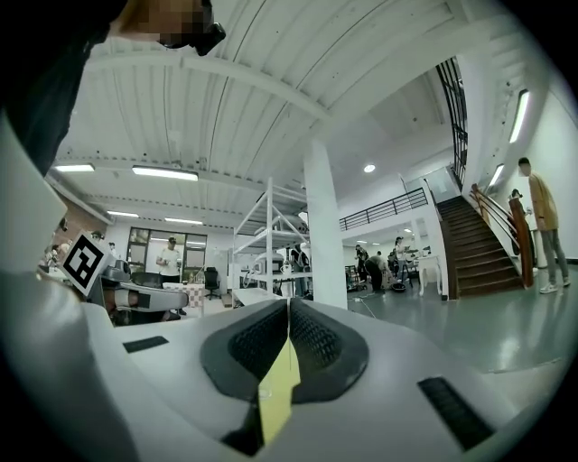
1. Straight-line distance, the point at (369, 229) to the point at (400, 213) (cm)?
Around 160.8 centimeters.
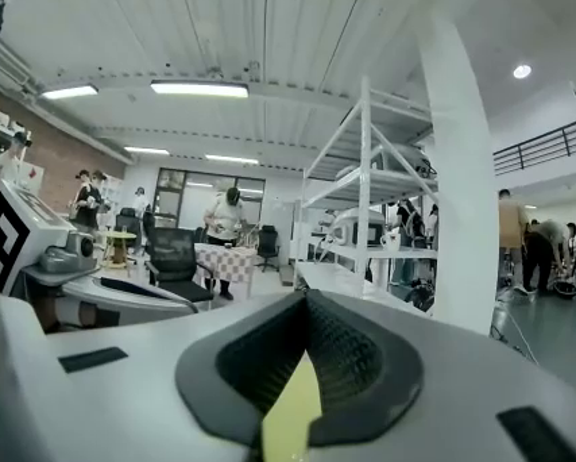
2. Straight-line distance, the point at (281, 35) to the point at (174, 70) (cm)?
Around 149.5 centimeters.
